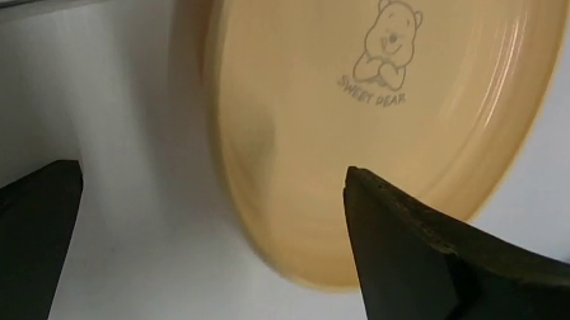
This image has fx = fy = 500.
[request] Compute the lateral displacement of the yellow plate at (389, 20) from the center of the fingertips.
[reply] 73 millimetres right
[request] fingertips to the yellow plate, forward component along the gripper's pointing direction only?
[reply] 82 millimetres
